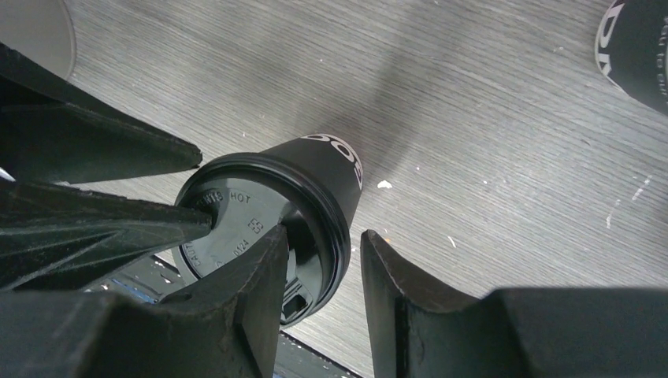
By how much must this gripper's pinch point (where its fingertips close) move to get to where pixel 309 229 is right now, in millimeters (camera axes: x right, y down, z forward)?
(-5, -3, -8)

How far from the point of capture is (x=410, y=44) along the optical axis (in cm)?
21.0

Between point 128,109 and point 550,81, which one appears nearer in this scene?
point 550,81

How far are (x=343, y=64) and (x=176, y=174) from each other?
0.182 m

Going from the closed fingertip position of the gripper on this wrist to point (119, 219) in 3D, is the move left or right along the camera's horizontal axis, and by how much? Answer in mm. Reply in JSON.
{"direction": "left", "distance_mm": 70}

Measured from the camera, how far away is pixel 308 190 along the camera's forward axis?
14.4 cm

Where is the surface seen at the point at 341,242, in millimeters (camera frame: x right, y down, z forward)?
(5, 22, 151)

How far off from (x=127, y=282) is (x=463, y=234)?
1.198 ft

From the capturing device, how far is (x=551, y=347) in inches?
1.22

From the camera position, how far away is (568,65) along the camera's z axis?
0.622ft

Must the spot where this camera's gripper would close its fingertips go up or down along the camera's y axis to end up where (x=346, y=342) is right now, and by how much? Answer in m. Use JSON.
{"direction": "down", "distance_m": 0.124}

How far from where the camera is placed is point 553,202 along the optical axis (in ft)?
0.718

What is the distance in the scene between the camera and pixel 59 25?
0.272 metres

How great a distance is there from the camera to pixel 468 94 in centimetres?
21.0

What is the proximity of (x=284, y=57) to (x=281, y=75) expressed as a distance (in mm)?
12

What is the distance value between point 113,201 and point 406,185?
0.597ft

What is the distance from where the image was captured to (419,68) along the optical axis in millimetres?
213

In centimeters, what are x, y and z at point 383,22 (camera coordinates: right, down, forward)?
(3.3, -10.6, 20.9)

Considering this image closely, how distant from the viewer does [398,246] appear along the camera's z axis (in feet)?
0.872

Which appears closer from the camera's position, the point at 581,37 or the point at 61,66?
the point at 581,37

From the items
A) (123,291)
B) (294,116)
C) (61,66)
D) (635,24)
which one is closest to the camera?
(635,24)

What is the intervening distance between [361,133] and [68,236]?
177mm

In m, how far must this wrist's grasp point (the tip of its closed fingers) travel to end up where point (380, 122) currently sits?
0.114

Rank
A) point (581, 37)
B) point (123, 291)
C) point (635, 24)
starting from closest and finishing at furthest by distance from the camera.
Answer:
point (635, 24) < point (581, 37) < point (123, 291)

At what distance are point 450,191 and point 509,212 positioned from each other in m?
0.041

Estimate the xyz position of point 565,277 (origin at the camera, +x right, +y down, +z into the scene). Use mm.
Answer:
(164, 59, 235)
